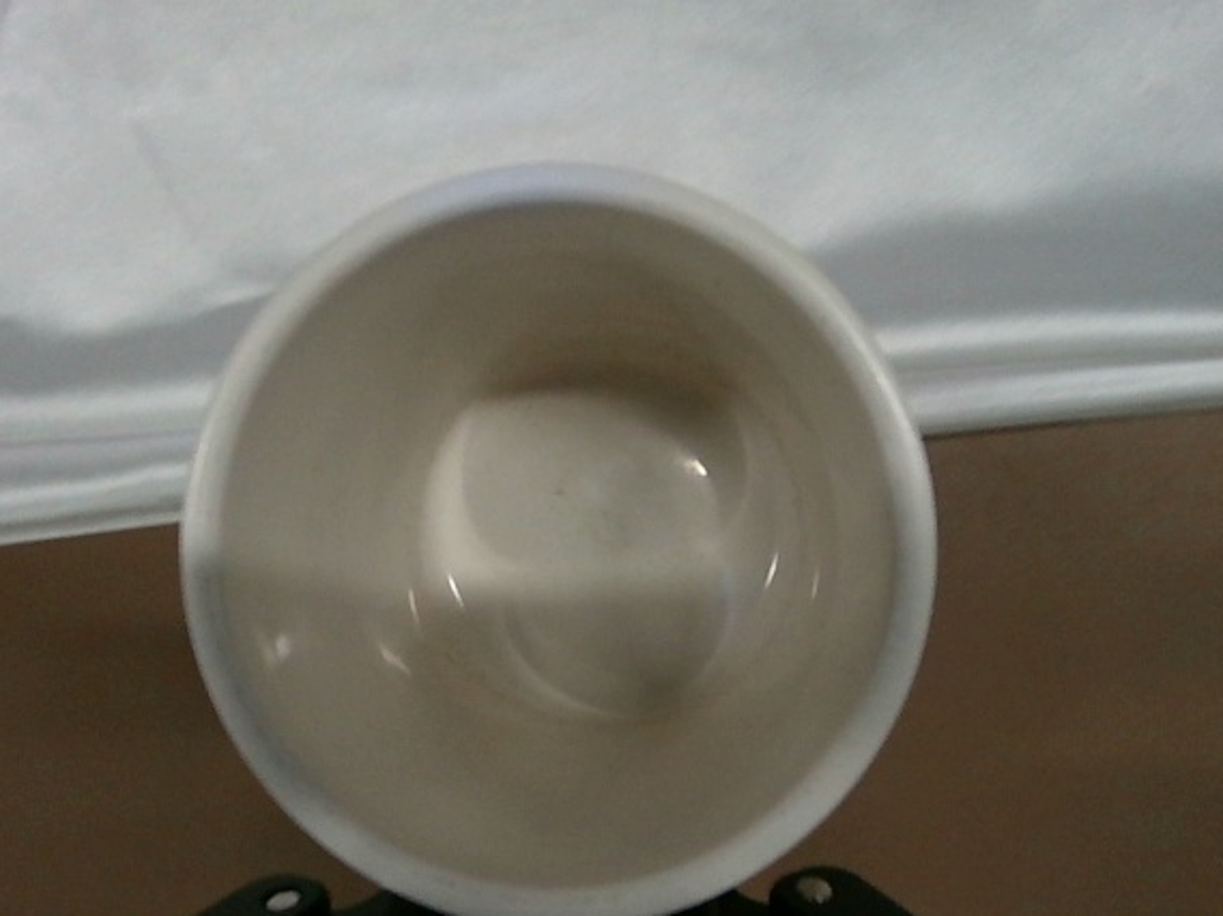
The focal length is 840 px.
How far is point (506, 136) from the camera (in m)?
0.220
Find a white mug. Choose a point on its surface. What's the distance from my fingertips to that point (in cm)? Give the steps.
Where the fingertips would meet: pixel (569, 818), depth ≈ 16.4 cm
White mug: pixel (559, 542), depth ≈ 16.7 cm
Forward = object depth - fingertip depth = 16.7 - 16.4 = 0.3 cm
Right of the fingertips ≈ -0.2 cm
Down from the fingertips ≈ -5.4 cm
Straight-line distance = √(forward² + right² + down²) = √(0.3² + (-0.2)² + (-5.4)²) = 5.4 cm
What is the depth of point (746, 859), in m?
0.096
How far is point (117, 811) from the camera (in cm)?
24.1
